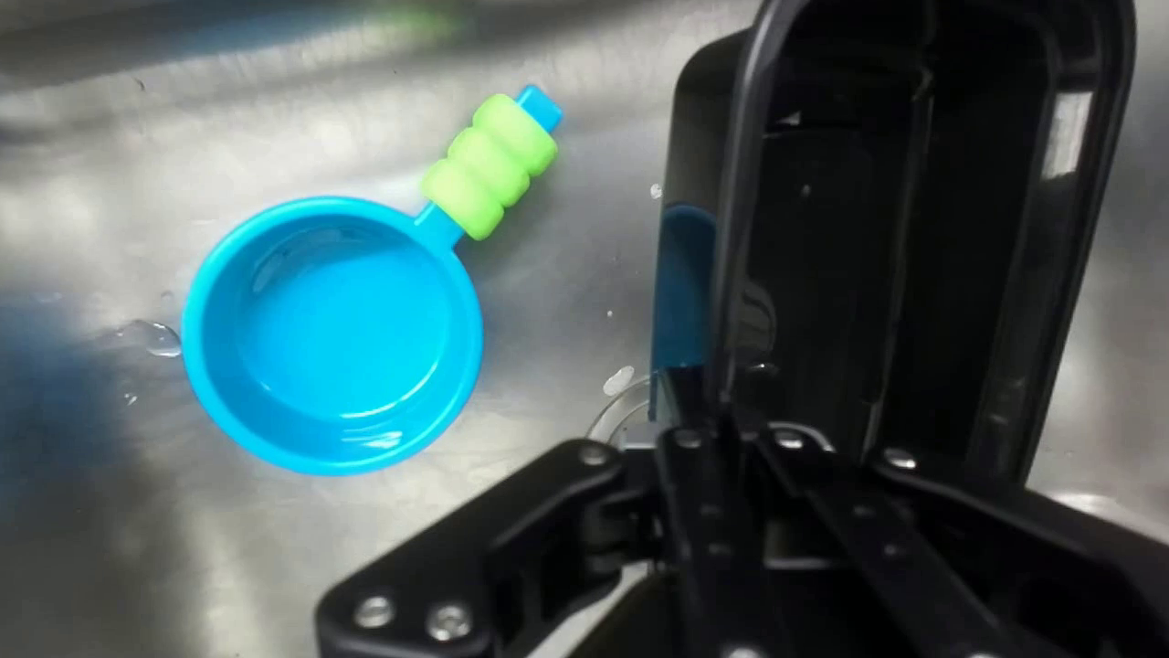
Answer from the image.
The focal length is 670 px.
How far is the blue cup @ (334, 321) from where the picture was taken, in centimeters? 30.6 centimeters
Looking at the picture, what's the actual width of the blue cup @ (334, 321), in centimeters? 11.7 centimeters
